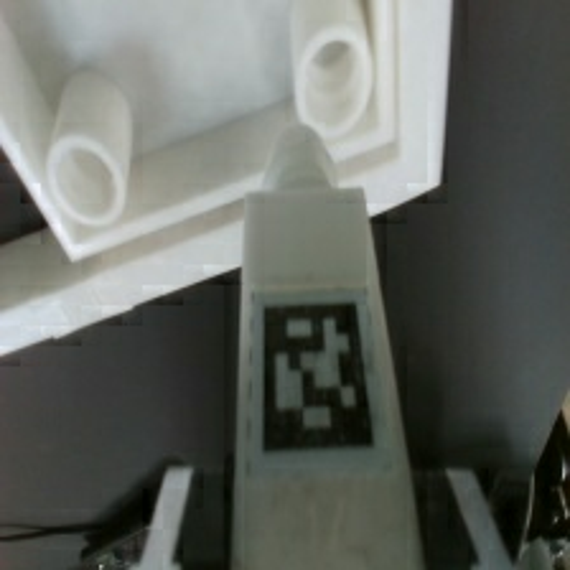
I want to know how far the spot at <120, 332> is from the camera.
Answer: Around 29.6 centimeters.
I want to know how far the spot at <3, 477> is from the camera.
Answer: Around 39.0 centimeters.
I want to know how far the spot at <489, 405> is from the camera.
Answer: Around 40.8 centimeters.
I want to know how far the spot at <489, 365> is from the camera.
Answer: Around 36.8 centimeters.
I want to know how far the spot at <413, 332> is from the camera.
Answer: Around 33.0 centimeters.
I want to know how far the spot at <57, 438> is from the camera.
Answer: Around 36.3 centimeters.
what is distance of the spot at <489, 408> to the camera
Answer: Roughly 41.0 centimeters.
